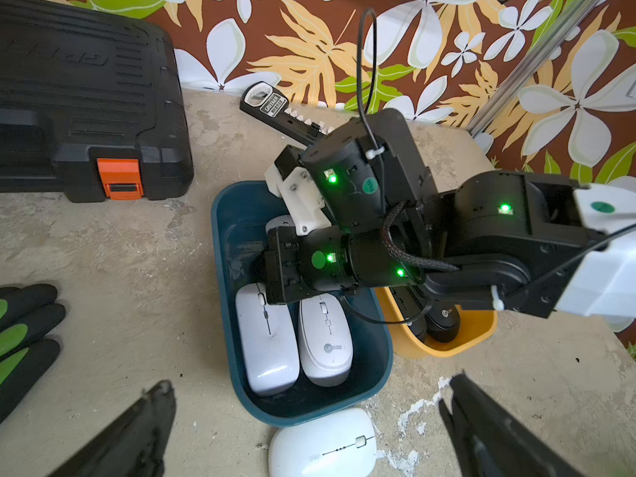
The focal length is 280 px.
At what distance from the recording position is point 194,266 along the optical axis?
33.1 centimetres

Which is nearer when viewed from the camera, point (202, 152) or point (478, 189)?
point (478, 189)

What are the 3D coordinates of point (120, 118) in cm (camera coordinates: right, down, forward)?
(-21.5, -12.2, 30.5)

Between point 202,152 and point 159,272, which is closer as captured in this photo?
point 159,272

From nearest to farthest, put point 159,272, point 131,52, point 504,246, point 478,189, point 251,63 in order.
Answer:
point 504,246 < point 478,189 < point 159,272 < point 131,52 < point 251,63

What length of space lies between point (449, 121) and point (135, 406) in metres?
0.93

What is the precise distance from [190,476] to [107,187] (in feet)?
0.91

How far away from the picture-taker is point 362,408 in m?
0.32

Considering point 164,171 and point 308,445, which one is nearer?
point 308,445

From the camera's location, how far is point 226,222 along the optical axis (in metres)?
0.35

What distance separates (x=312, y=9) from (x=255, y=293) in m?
0.47

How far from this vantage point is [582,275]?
0.472 feet

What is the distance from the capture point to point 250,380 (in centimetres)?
27.3

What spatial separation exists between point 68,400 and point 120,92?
0.30 m

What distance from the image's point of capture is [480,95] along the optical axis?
77.0cm

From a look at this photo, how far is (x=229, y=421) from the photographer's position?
26.7cm

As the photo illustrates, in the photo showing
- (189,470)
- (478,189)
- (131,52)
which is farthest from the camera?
(131,52)

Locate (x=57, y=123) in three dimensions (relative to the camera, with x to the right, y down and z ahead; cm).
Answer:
(-25.7, -10.7, 27.6)

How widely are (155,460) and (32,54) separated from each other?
435mm

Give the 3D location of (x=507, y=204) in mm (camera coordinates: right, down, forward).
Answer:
(107, -18, 159)

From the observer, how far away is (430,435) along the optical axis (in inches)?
12.87

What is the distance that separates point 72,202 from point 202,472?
299mm

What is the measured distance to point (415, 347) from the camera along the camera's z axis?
31.2 centimetres
